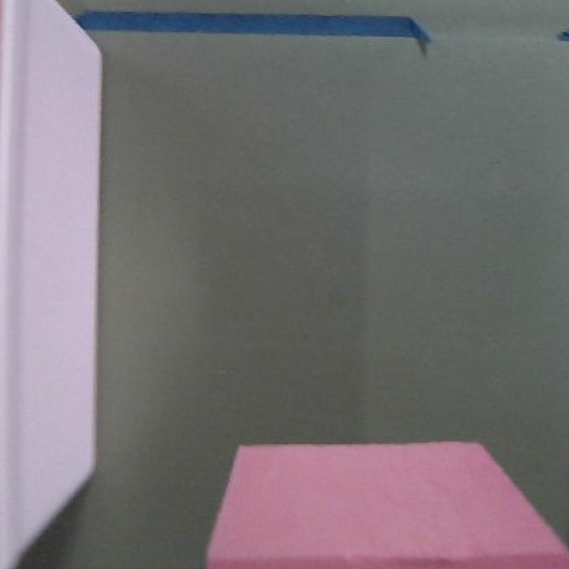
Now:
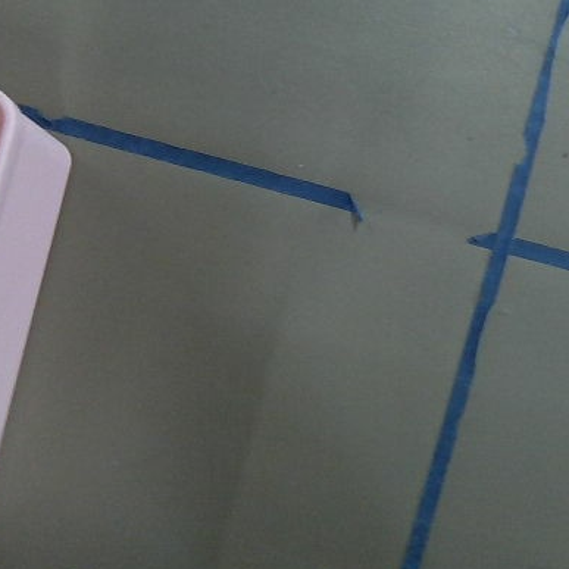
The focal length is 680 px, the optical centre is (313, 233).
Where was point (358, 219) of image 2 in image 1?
[426, 43]
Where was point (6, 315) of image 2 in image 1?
[60, 212]
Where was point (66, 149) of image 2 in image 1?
[93, 41]
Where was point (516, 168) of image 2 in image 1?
out of view
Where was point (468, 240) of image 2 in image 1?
[559, 36]
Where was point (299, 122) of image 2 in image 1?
out of view
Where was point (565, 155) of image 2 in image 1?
out of view
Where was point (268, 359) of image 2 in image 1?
[360, 222]
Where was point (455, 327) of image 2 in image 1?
[568, 137]
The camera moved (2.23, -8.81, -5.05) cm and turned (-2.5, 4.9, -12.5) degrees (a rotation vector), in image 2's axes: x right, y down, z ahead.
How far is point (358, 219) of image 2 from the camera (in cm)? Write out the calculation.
Match in image 1: (426, 43)
Lens distortion: small
Without the rotation = (426, 43) rotated by (2.5, -4.9, 12.5) degrees = (410, 36)
Shift in y = 36 − 219 = -183 px
Pixels from centre = 36 − 233 = -197 px
Depth = (focal length × move down − pixels from centre × move ahead) ÷ shift = (680 × (-8.81) − (-197) × (-5.05)) ÷ (-183) = (-5990.8 − 994.85) ÷ (-183) = -6985.65 ÷ (-183) = 38.2 cm
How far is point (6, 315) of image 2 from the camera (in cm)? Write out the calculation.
Match in image 1: (60, 212)
Lens distortion: small
Without the rotation = (60, 212) rotated by (2.5, -4.9, 12.5) degrees = (5, 118)
Shift in y = 118 − 315 = -197 px
Pixels from centre = 118 − 233 = -115 px
Depth = (focal length × move down − pixels from centre × move ahead) ÷ shift = (680 × (-8.81) − (-115) × (-5.05)) ÷ (-197) = (-5990.8 − 580.75) ÷ (-197) = -6571.55 ÷ (-197) = 33.4 cm
